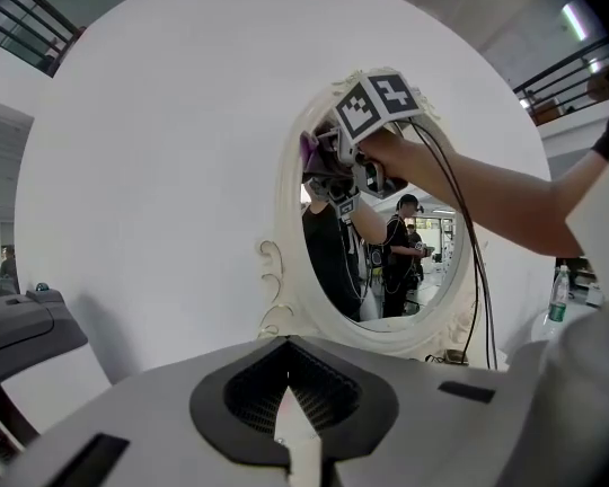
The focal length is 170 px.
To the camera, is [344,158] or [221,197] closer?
[344,158]

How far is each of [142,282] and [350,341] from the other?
1.633 feet

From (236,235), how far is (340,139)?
23.7cm

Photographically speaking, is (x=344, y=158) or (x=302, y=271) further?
(x=302, y=271)

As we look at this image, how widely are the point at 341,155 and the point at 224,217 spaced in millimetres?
229

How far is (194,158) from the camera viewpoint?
293 mm

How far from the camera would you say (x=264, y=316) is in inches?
12.22

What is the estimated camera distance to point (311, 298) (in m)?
0.315

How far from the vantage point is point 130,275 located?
0.950 ft

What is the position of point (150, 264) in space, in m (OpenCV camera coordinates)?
(-0.345, 0.042, 0.293)

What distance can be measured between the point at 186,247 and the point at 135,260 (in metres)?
0.159

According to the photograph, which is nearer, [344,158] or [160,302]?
[344,158]

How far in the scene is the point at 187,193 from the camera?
294 mm

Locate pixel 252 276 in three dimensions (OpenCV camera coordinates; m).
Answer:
(-0.099, 0.063, 0.308)

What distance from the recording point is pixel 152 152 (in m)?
0.282

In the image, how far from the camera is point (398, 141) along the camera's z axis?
209mm

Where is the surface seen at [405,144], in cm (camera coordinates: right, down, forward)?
(14.4, -14.1, 21.1)

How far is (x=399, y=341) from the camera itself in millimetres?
347

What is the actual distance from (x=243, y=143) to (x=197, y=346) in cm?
45.8

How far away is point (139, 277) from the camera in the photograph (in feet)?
0.958

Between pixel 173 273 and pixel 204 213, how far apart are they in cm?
14.9
